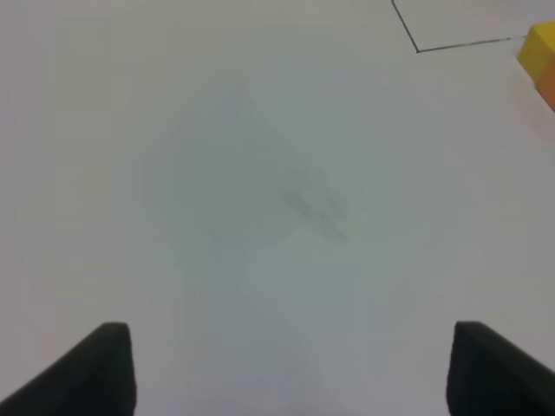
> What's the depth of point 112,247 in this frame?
about 39.0 cm
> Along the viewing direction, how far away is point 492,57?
about 48.4 cm
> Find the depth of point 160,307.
about 36.1 cm
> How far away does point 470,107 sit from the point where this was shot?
about 45.3 cm
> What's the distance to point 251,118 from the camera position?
about 45.7 cm
